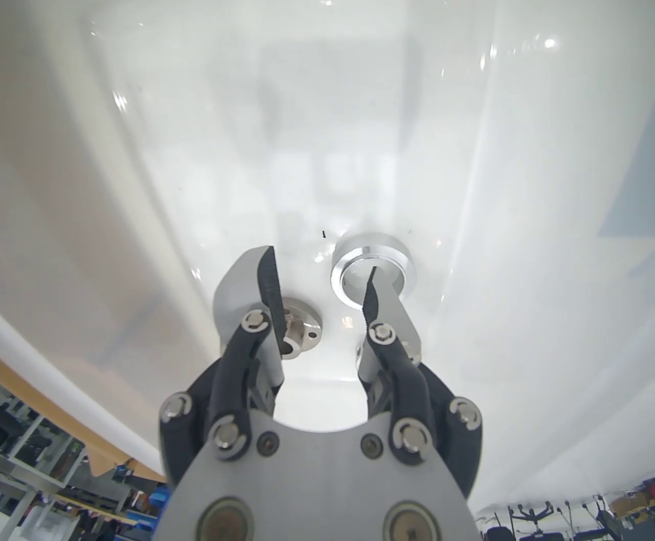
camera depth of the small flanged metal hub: 180 mm
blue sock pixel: can't see any blue sock
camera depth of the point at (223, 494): 50 mm
